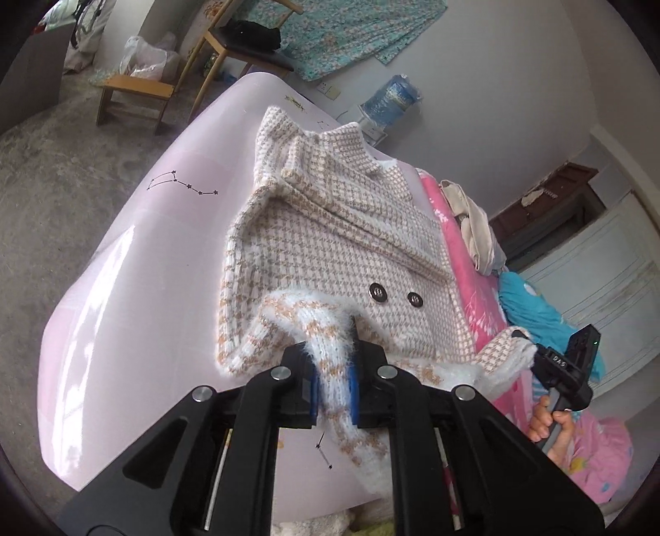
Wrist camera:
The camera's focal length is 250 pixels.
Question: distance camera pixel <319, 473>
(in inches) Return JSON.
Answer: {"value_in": 6.1}

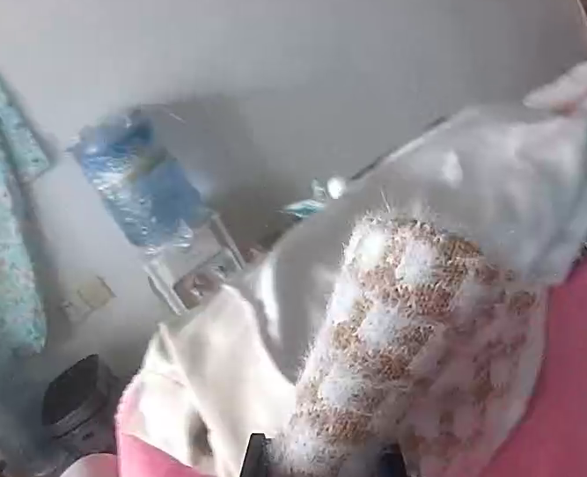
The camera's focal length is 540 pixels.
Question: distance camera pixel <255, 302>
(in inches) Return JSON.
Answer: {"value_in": 15.9}

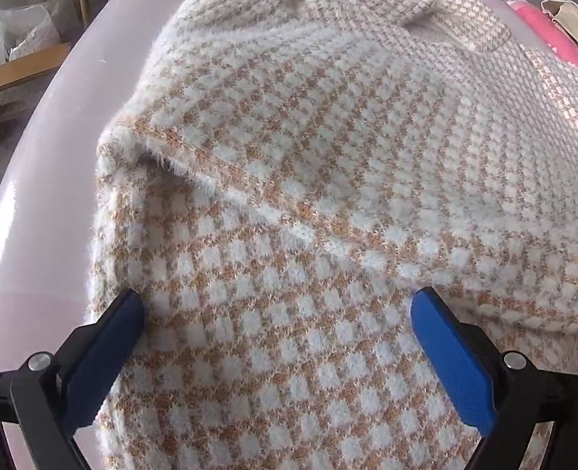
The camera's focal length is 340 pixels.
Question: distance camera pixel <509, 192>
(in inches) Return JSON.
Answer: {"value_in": 5.4}

